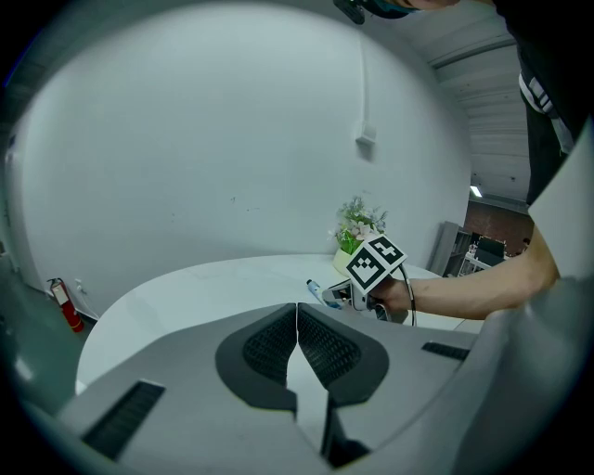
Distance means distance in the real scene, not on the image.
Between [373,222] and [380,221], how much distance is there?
3.2 centimetres

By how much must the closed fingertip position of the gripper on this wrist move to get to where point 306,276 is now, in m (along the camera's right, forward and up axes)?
(0.033, 0.345, -0.091)

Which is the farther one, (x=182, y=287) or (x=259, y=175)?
(x=259, y=175)

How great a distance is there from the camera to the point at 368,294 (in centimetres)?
21.0

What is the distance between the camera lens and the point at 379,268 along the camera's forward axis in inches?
7.63

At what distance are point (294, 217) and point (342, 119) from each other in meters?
0.493

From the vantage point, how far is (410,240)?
2.697 feet

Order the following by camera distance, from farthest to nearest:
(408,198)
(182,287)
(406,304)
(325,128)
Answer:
(408,198) > (325,128) > (182,287) > (406,304)

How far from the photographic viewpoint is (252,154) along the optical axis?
18.43 inches

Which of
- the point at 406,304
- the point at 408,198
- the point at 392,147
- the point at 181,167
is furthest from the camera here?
the point at 408,198

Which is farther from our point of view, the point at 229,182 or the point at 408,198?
the point at 408,198

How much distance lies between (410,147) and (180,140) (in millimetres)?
1167

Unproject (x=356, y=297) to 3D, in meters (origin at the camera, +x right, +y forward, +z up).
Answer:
(0.113, 0.231, -0.116)

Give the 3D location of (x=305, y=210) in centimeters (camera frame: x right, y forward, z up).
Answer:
(4.7, 57.9, 9.8)

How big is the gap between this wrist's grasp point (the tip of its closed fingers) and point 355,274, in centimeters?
15.1

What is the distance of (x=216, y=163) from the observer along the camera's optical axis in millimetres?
444

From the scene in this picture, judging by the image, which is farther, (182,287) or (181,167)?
(181,167)

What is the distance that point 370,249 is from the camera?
0.686 feet

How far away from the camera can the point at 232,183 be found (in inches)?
18.84

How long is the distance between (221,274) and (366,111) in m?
0.929

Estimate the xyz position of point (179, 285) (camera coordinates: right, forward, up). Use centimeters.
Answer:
(-31.7, 31.2, -14.3)

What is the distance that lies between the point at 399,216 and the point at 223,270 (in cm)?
94.7

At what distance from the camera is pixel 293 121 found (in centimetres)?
46.5

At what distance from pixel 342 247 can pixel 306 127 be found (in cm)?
49.3

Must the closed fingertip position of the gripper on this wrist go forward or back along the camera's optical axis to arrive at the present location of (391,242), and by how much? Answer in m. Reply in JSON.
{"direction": "forward", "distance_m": 0.115}

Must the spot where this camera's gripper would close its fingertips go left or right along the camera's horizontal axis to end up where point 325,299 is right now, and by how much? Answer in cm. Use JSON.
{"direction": "right", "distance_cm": 6.6}

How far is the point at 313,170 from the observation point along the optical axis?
0.540m
